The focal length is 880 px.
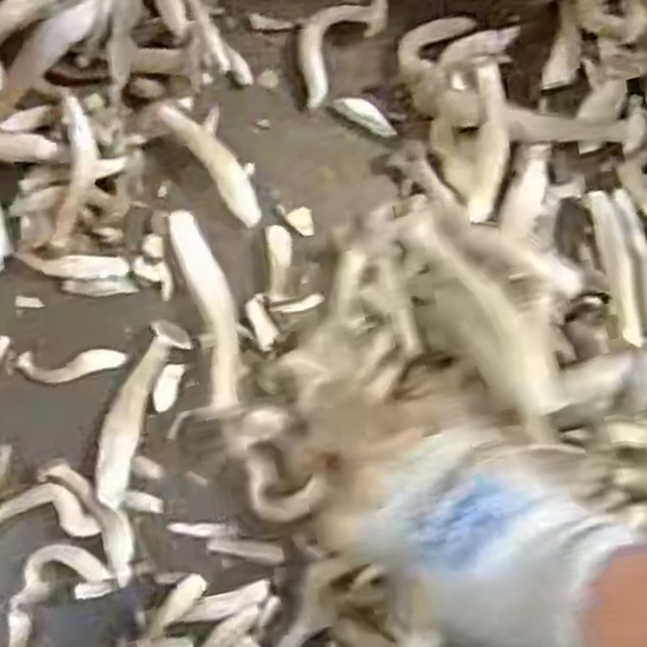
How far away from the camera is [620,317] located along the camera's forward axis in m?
0.53

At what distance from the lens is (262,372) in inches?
20.12

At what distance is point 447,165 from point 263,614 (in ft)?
0.91

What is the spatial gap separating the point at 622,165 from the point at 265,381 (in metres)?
0.25

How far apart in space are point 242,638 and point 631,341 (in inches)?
10.60

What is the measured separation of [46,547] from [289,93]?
301 mm

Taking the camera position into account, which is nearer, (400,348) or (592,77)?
(400,348)

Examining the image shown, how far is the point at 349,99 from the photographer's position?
0.54 metres

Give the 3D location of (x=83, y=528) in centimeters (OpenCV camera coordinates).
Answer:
(-13.3, 11.1, 48.0)

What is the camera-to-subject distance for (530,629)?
0.41m

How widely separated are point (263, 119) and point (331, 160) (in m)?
0.05

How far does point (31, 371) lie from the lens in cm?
48.4

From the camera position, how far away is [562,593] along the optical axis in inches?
15.95

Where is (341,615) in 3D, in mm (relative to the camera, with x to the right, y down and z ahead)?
(6, 156, 503)

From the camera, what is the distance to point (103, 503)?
19.02 inches

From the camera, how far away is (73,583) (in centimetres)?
48.4

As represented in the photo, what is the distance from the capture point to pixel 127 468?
48.5 centimetres

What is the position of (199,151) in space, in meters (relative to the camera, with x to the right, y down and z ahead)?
(-0.074, -0.102, 0.505)
